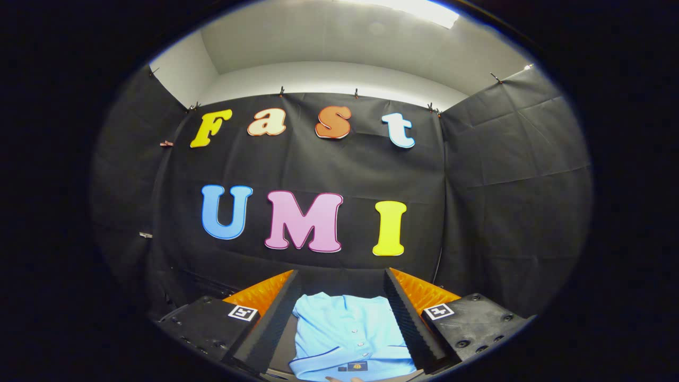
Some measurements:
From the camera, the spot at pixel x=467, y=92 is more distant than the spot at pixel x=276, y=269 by 82 cm.
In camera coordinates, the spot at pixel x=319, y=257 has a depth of 72 cm.
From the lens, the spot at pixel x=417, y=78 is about 139 cm away.
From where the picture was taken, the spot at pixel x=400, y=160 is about 86 cm away.
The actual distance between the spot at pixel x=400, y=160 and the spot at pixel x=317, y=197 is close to 48 cm.
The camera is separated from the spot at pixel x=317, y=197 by 78 cm.
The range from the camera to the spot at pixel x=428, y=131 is 91 cm.
